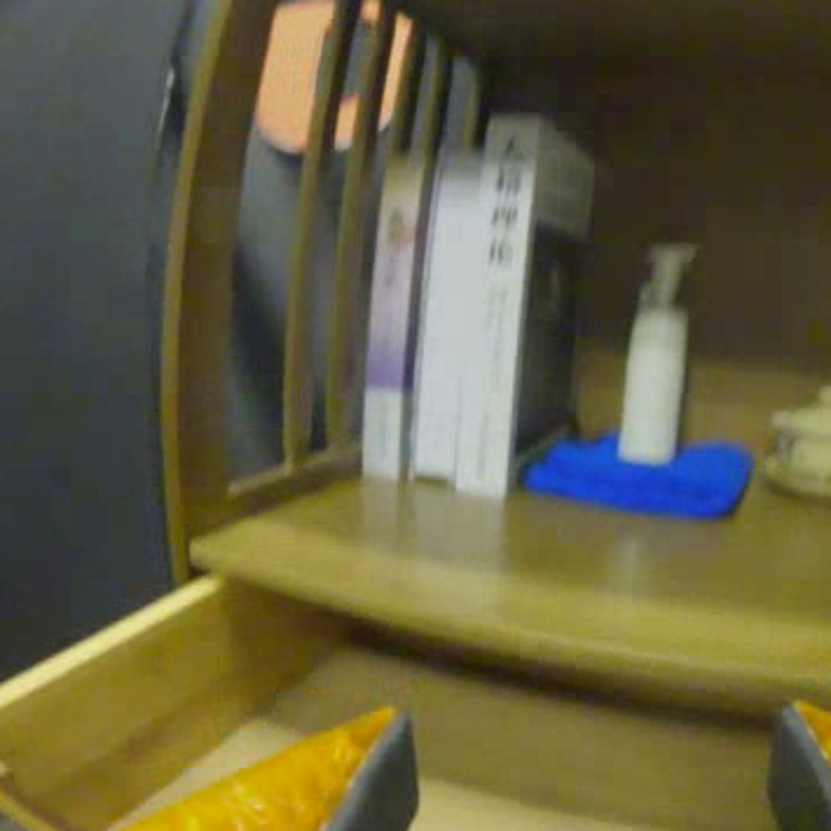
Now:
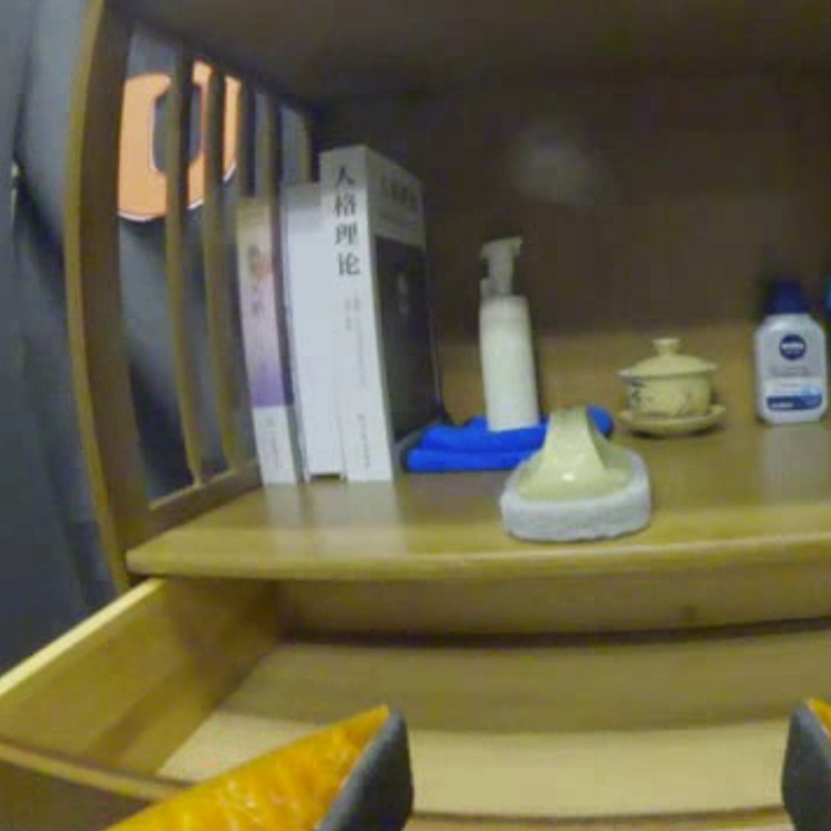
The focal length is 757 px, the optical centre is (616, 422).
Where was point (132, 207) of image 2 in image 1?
[274, 135]
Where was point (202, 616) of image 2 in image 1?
[263, 618]
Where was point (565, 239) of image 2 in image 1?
[741, 256]
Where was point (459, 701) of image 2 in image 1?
[524, 761]
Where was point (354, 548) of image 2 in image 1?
[446, 594]
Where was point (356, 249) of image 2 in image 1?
[513, 235]
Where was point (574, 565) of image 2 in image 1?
[678, 664]
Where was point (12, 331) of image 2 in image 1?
[134, 245]
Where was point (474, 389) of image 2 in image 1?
[611, 407]
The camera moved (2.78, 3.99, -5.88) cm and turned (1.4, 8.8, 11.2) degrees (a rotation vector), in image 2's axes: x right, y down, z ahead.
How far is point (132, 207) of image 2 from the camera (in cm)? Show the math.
In image 1: (274, 135)
Lens distortion: too large to triangulate
Depth by eye ≈ 100.6 cm
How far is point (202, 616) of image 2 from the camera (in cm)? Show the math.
In image 1: (263, 618)
Lens distortion: too large to triangulate
Depth by eye ≈ 38.5 cm
